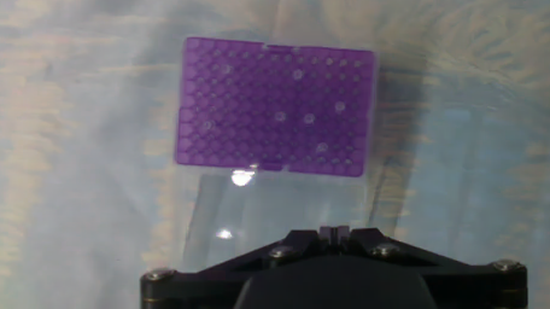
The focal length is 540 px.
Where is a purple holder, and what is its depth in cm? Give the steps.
Pixel: (275, 115)
Opposite edges: (180, 100), (372, 115)
Size in the image = sqrt((372 - 180)^2 + (115 - 100)^2) = 193 px
True size: about 11.8 cm
Distance = focal length * true size / size in the image = 540 * 11.8 / 193 = 33.0 cm
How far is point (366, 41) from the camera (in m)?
0.378
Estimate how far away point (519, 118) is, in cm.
38.1
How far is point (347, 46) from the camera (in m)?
0.378
